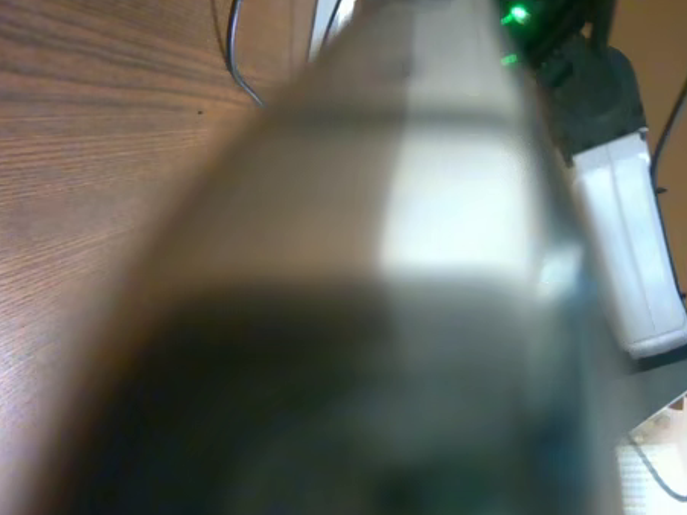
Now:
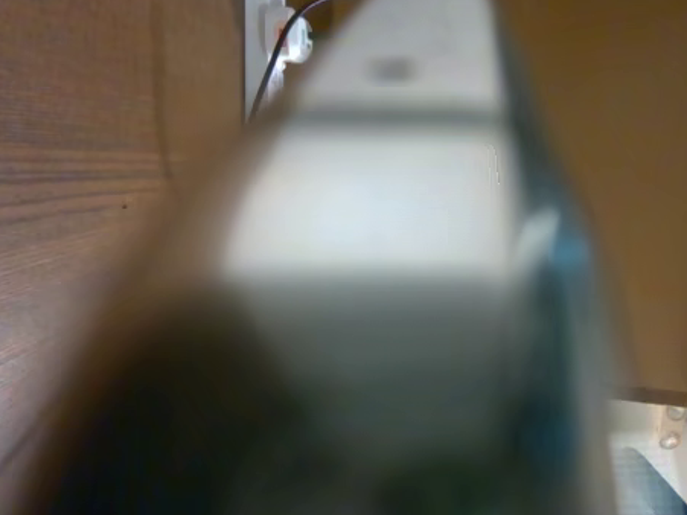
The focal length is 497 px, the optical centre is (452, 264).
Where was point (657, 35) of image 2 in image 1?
out of view
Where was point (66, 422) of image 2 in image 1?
[121, 325]
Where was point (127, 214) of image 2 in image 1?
[201, 120]
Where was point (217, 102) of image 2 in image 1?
[292, 21]
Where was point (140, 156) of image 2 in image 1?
[221, 61]
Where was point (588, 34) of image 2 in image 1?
[655, 20]
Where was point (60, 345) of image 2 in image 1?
[126, 244]
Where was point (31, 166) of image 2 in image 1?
[131, 49]
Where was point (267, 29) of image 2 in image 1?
out of view
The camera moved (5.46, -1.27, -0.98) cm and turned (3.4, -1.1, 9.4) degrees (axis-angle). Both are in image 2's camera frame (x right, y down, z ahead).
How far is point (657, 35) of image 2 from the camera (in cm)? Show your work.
Match in image 1: out of view, so can't triangulate
Estimated depth ~ 86.2 cm
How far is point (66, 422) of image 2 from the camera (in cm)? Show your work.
Match in image 1: (121, 325)
Lens distortion: small
Corrected for the turn = (121, 325) rotated by (-3.4, 1.1, -9.4) degrees = (147, 407)
Disparity in x = 147 - 66 = 81 px
Pixels from centre = 147 - 452 = -305 px
Depth = (focal length * move right - pixels from centre * move ahead) / disparity = (497 * 5.46 - (-305) * (-0.98)) / 81 = (2713.62 - 298.9) / 81 = 2414.72 / 81 = 29.8 cm
